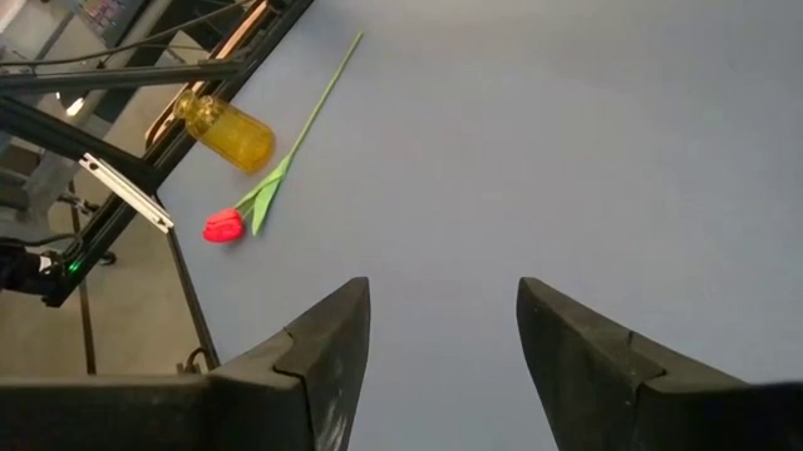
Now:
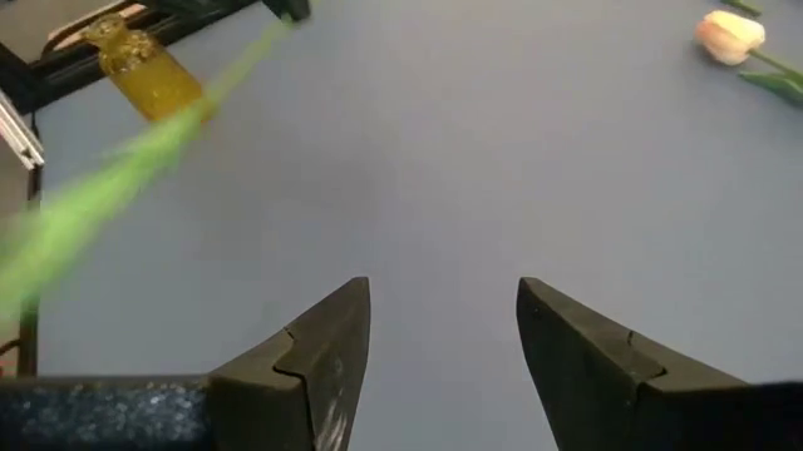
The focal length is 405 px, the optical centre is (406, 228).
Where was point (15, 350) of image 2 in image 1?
[201, 354]
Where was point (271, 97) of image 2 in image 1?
[316, 110]
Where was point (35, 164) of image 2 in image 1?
[168, 228]
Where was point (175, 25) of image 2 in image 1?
[229, 85]
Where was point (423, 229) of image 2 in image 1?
[466, 164]
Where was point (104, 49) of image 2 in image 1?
[188, 118]
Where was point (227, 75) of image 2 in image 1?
[278, 108]
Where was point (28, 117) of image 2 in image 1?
[153, 197]
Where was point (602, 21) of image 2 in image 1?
out of view
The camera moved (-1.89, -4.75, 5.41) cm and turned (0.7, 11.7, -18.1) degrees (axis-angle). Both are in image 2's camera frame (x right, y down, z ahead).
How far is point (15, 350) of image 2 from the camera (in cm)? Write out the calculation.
In image 1: (201, 354)
Lens distortion: small
Without the rotation = (201, 354) rotated by (-0.7, -11.7, 18.1) degrees = (47, 284)
Shift in y = 284 - 350 = -66 px
Pixels from centre = 284 - 228 = 56 px
Depth = (focal length * move down - pixels from centre * move ahead) / shift = (405 * (-4.75) - 56 * 5.41) / (-66) = (-1923.75 - 302.96) / (-66) = -2226.71 / (-66) = 33.7 cm
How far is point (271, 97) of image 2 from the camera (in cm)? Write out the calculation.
In image 1: (316, 110)
Lens distortion: small
Without the rotation = (316, 110) rotated by (-0.7, -11.7, 18.1) degrees = (270, 72)
Shift in y = 72 - 97 = -25 px
Pixels from centre = 72 - 228 = -156 px
Depth = (focal length * move down - pixels from centre * move ahead) / shift = (405 * (-4.75) - (-156) * 5.41) / (-25) = (-1923.75 - (-843.96)) / (-25) = -1079.79 / (-25) = 43.2 cm
